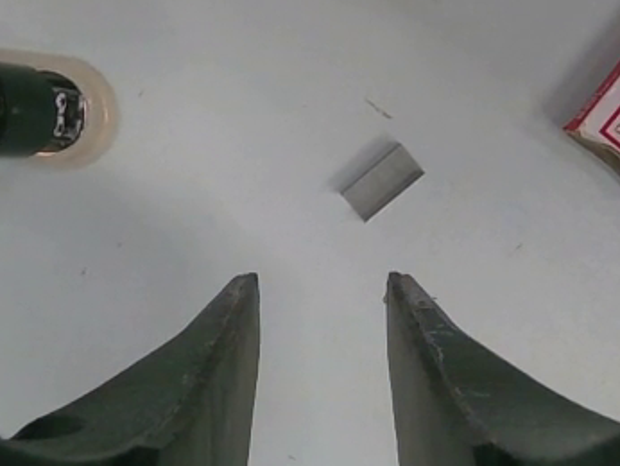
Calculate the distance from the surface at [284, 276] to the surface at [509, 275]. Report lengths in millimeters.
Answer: 78 mm
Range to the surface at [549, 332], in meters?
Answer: 0.241 m
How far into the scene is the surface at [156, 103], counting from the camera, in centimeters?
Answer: 23.6 cm
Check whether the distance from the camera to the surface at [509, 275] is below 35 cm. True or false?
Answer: true
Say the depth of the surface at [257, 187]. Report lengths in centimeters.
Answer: 23.9 cm
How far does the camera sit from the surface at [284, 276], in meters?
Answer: 0.243 m
